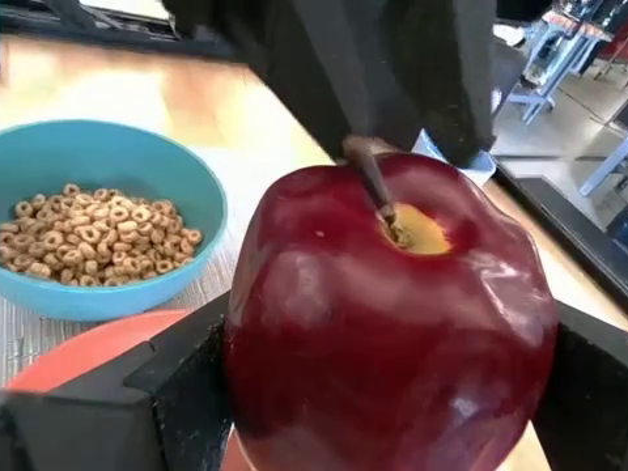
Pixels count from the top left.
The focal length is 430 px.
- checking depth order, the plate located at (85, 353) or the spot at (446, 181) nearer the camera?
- The spot at (446, 181) is the nearer one.
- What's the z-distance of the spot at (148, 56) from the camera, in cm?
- Around 56.7 cm.
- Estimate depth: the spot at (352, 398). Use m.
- 0.072 m, roughly.
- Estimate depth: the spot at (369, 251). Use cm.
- I'd estimate 7.7 cm.
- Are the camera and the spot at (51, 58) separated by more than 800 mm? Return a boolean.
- false
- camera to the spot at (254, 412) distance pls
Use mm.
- Its depth is about 82 mm.
